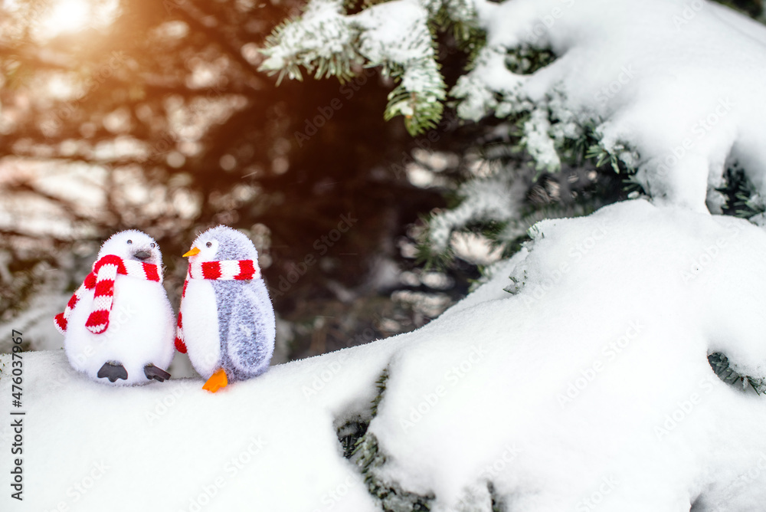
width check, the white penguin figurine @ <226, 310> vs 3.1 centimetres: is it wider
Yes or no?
yes
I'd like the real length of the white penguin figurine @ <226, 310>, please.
11.2 centimetres
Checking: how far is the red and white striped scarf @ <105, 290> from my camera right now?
36.7 centimetres
